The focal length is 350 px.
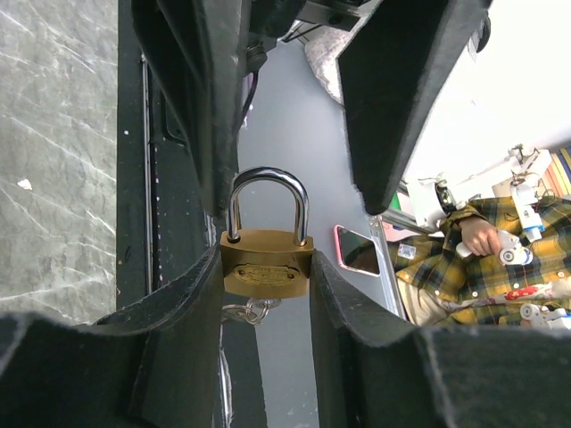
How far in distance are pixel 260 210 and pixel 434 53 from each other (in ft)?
1.276

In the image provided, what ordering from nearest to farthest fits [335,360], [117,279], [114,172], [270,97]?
[335,360]
[117,279]
[114,172]
[270,97]

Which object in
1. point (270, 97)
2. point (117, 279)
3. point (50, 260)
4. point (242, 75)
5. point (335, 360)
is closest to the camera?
point (335, 360)

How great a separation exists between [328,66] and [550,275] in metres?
0.752

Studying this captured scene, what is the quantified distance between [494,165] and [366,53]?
94.4 centimetres

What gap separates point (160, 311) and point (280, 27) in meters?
0.120

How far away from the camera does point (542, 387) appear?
0.030 meters

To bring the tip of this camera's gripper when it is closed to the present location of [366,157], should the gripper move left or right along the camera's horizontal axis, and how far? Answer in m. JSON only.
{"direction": "right", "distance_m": 0.038}

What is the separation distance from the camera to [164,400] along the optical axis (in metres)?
0.068

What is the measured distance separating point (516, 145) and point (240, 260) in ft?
3.040

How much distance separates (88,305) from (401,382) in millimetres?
301

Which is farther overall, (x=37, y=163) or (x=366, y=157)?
(x=37, y=163)

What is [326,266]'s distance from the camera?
4.76 inches

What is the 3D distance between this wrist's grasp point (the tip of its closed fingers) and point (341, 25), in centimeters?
10.7

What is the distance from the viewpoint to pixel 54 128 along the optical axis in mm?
305

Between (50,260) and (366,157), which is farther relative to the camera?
(50,260)

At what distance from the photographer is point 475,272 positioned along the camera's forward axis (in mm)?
963

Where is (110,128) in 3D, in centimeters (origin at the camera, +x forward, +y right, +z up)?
(34.8, -17.5, 8.8)

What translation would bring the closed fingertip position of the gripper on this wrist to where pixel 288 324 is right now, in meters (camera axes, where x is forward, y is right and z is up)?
(0.306, 0.011, -0.123)

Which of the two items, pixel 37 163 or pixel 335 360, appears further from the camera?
pixel 37 163

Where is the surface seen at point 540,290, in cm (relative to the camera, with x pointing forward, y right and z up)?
(87.1, 64.5, -18.7)

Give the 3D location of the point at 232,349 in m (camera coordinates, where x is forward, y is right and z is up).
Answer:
(0.371, -0.055, -0.142)

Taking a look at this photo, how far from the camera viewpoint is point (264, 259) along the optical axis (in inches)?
5.43

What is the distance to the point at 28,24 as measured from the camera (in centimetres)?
31.7

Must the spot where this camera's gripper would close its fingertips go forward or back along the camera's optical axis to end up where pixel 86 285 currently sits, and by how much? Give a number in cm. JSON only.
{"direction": "forward", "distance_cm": 13.5}

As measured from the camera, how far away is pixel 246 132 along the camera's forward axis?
519 mm

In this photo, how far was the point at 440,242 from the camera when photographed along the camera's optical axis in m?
1.050
